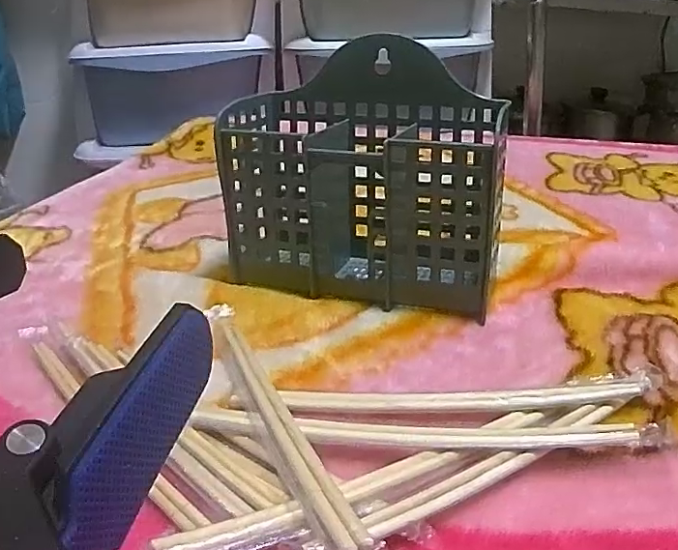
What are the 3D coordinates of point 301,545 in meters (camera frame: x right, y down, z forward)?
(-0.017, 0.097, 0.196)

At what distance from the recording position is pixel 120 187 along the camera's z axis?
616 millimetres

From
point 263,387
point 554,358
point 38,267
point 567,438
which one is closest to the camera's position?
point 567,438

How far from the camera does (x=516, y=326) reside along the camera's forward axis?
343 millimetres

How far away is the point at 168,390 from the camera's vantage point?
10.4cm

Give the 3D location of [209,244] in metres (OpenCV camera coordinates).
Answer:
(-0.105, -0.022, 0.473)

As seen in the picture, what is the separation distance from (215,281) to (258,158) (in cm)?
9.4

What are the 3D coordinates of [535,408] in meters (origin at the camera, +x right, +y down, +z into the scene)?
(0.088, 0.065, 0.263)

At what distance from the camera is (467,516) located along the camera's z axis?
0.22 m

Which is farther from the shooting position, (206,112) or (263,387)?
(206,112)

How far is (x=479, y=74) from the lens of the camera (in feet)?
3.08

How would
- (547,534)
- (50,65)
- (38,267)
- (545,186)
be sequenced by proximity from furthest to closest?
(50,65)
(545,186)
(38,267)
(547,534)

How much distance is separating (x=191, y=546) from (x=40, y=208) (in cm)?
47.1

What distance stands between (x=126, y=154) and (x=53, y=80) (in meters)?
0.41

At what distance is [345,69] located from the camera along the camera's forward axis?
0.39m

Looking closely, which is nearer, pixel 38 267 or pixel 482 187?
pixel 482 187

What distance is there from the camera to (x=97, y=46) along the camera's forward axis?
34.75 inches

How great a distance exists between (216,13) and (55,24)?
0.48 metres

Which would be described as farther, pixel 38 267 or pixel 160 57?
pixel 160 57

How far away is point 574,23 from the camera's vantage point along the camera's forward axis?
4.021ft

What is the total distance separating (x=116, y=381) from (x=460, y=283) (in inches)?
10.93

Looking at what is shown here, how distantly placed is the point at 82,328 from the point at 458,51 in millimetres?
738

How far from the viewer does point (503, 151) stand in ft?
1.11
